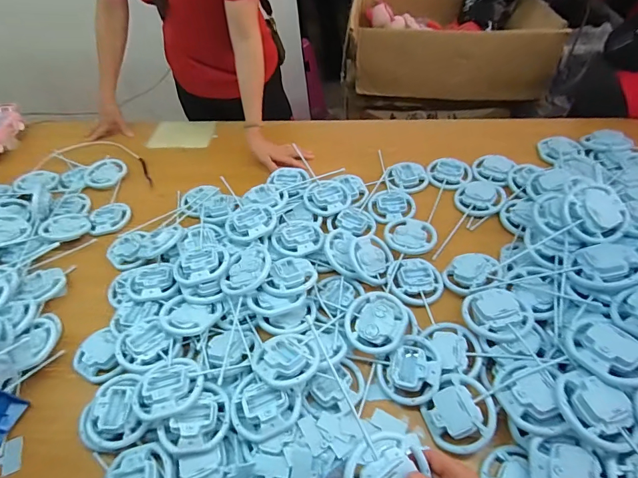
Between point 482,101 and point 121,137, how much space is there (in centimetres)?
134.6

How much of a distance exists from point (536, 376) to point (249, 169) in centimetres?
80.7

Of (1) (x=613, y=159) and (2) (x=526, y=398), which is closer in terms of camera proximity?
(2) (x=526, y=398)

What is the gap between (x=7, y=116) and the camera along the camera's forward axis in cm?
122.4

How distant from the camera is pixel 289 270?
0.70 meters

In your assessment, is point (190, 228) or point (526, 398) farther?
point (190, 228)

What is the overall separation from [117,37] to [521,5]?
150.1cm

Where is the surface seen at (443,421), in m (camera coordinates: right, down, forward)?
(0.179, 0.262, 0.555)

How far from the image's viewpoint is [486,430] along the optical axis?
53.9 cm

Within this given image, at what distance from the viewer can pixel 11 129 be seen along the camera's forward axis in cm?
121.8

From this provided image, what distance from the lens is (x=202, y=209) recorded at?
890 millimetres

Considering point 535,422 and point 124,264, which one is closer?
point 535,422

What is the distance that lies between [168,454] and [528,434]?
1.671 feet

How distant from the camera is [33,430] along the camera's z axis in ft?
2.05

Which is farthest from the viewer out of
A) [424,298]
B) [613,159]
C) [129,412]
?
[613,159]

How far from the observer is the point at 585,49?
6.868 ft

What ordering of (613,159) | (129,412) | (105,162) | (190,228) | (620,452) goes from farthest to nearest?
(105,162) → (613,159) → (190,228) → (129,412) → (620,452)

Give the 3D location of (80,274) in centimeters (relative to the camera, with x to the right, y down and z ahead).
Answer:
(-52.4, 7.7, 84.8)

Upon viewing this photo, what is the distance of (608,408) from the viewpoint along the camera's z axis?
1.610 feet

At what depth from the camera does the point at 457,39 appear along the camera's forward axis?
1.45 metres

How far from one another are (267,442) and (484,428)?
0.31m

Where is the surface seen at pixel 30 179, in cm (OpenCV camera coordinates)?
(-77.7, -15.9, 104.0)

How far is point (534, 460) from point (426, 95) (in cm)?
141.1
